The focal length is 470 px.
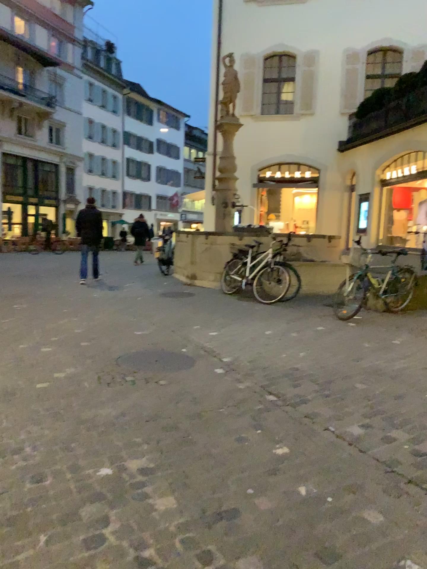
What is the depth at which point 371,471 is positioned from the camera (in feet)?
8.40

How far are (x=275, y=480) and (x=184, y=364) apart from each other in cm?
206

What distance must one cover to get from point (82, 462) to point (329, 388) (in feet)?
6.94

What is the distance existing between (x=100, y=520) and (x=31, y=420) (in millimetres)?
1183

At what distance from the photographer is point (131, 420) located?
3072mm

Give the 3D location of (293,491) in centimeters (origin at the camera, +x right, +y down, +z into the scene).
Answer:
(40, 106, 233)

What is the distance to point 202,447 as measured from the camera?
109 inches

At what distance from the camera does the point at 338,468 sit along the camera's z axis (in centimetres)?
257

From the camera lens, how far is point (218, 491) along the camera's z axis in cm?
229

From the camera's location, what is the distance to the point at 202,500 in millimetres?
2207

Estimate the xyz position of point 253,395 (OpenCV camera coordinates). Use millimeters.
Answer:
(318, 912, 3654)

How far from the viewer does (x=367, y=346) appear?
16.3 ft

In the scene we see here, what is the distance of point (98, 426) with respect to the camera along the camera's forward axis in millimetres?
2941

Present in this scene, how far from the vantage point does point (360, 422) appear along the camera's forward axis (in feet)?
10.5

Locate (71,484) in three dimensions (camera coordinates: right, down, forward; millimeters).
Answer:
(-688, 1004, 2289)

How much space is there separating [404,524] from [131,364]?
2724mm

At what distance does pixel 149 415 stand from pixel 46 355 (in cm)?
167
